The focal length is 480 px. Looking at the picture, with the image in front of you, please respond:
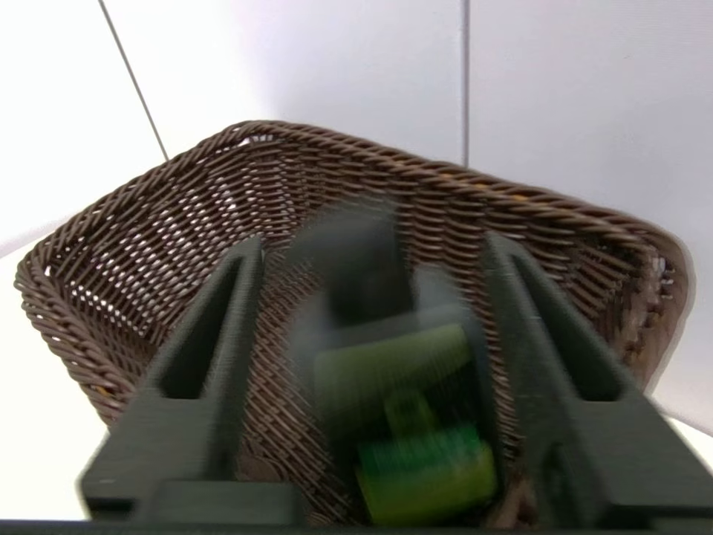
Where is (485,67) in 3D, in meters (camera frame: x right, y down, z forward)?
(0.059, -0.092, 0.224)

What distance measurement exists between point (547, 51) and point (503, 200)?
0.220 ft

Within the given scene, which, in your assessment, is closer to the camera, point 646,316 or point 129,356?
point 646,316

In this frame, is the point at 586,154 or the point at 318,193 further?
the point at 318,193

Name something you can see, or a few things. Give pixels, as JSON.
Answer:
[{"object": "small black bottle", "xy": [396, 387]}]

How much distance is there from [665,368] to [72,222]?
13.34 inches

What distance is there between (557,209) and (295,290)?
18.5cm

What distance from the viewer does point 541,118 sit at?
0.720 ft

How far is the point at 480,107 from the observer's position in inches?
9.37

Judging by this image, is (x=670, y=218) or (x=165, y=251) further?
(x=165, y=251)

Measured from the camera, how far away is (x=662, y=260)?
0.19m

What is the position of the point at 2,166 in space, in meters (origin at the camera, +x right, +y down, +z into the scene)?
(-0.345, -0.099, 0.447)

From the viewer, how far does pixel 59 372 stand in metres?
0.33

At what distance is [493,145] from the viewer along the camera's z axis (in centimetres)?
24.4

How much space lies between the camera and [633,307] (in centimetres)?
18.4

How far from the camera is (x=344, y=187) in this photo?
318 millimetres

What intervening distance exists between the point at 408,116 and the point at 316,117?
8.2 cm

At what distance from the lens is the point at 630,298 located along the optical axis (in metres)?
0.19
